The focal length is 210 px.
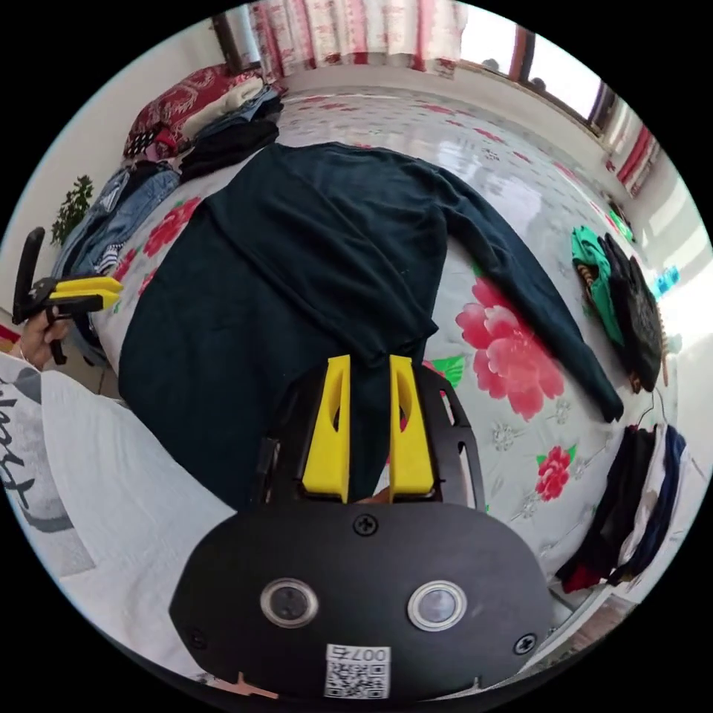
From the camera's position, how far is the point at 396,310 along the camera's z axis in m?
0.23

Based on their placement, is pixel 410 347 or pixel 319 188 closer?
pixel 410 347

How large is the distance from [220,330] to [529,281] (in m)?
0.47

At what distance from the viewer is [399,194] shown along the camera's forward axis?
29.2 centimetres

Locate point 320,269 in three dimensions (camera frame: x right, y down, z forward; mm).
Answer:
(-49, -121, 250)

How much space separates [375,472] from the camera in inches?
7.82

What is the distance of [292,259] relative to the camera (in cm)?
25.4

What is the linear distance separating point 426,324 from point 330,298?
118 millimetres

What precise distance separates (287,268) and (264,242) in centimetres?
7.4

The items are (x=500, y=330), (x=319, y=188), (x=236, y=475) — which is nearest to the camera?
(x=236, y=475)

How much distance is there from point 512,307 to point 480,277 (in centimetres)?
6.5

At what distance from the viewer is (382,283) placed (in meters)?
0.24

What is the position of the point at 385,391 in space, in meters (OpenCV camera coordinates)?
(0.029, 0.029, 0.216)

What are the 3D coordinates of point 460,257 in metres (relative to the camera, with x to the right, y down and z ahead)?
(0.153, -0.158, 0.265)

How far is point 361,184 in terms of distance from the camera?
0.978 feet

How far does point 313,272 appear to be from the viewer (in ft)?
0.82

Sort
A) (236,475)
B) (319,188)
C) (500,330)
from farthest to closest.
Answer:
(319,188), (500,330), (236,475)

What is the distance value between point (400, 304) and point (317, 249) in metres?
0.14

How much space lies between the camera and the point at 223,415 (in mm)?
208

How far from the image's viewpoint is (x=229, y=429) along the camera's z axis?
0.20 metres

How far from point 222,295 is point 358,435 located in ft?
0.84

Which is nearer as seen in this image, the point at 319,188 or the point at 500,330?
the point at 500,330

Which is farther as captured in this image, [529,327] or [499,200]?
[499,200]
